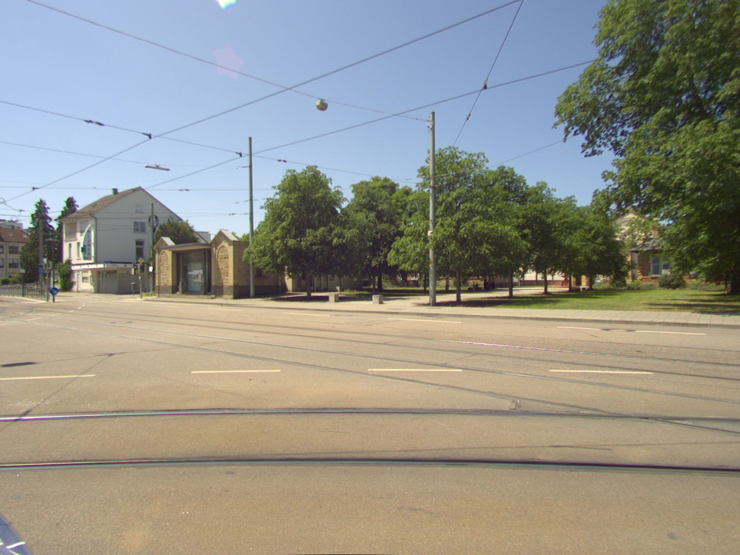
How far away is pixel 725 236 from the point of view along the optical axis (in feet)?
84.7

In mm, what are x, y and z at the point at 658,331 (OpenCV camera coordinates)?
(8676, 1592, 14440)

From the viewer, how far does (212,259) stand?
3682 centimetres

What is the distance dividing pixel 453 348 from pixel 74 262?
216 feet

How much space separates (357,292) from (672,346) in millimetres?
39284

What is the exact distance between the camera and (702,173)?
15.8 metres

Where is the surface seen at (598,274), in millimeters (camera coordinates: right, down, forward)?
(21832, -243, 45537)

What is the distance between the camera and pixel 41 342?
474 inches

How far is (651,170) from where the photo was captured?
17.1 meters

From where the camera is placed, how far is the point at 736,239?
25.6 meters

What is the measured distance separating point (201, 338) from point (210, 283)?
27540 mm

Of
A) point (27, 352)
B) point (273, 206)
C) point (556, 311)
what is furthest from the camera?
point (273, 206)

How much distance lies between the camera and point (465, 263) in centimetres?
2377

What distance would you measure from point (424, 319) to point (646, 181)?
31.4 feet

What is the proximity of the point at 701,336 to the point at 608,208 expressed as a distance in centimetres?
821

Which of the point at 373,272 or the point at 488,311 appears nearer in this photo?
the point at 488,311

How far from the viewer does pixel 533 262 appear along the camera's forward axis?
30.4m

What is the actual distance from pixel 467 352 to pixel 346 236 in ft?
69.9

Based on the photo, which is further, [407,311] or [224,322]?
[407,311]

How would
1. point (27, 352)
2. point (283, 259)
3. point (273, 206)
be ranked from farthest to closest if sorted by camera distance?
point (273, 206), point (283, 259), point (27, 352)

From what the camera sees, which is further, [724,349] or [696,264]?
[696,264]

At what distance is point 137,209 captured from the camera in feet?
200

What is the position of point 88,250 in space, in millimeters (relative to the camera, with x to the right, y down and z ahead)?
(-36142, -3371, 57197)
